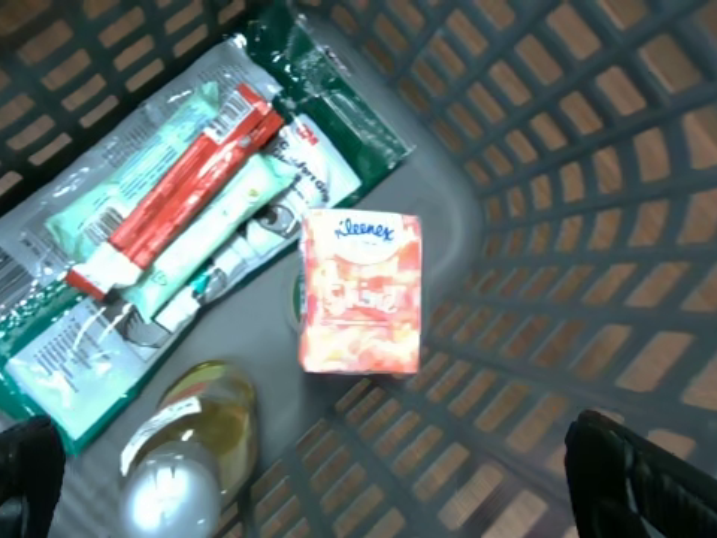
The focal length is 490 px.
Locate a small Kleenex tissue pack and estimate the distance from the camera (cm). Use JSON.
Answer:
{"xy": [360, 292], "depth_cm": 21.5}

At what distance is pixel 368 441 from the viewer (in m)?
0.246

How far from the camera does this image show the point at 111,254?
258mm

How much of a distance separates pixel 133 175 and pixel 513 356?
8.71 inches

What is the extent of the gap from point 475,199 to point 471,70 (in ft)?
0.309

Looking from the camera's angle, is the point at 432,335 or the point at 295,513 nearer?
the point at 295,513

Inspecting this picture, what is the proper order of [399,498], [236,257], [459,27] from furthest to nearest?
[236,257] → [459,27] → [399,498]

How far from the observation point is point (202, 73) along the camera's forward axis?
297mm

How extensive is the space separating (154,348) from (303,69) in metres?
0.201

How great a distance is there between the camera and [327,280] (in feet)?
0.697

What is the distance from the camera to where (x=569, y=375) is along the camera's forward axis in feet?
0.618

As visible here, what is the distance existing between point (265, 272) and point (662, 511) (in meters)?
0.266

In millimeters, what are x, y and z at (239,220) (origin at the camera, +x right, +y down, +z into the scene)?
(-71, -29, 285)

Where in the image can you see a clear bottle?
[202, 426]

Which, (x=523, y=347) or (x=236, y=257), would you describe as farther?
(x=236, y=257)

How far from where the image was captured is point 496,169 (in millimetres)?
312

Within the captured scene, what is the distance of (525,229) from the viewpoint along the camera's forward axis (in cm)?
30.0

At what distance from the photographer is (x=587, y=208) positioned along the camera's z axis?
25.5cm

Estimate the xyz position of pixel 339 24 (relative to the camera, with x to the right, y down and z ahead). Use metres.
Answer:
(-0.013, -0.160, 0.316)
